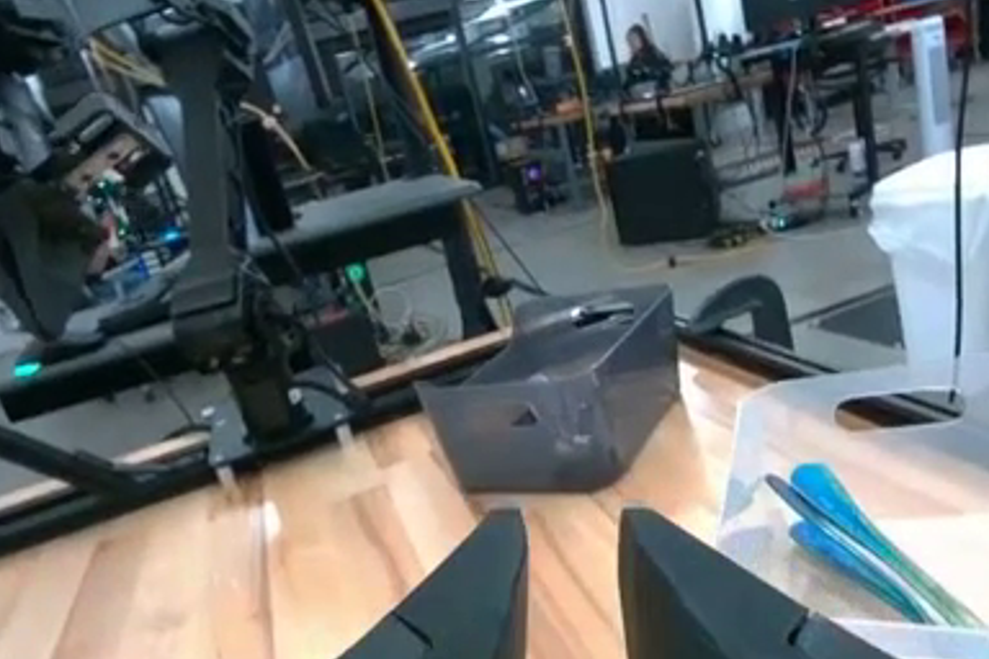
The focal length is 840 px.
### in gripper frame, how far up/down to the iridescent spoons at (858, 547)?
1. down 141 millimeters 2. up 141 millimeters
1.

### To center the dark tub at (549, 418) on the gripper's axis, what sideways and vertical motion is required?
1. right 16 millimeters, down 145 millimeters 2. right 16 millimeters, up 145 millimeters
1.

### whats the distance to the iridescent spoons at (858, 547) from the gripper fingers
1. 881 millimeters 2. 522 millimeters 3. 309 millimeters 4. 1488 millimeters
3.

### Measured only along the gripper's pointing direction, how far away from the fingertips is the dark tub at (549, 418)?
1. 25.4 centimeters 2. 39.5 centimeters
2.

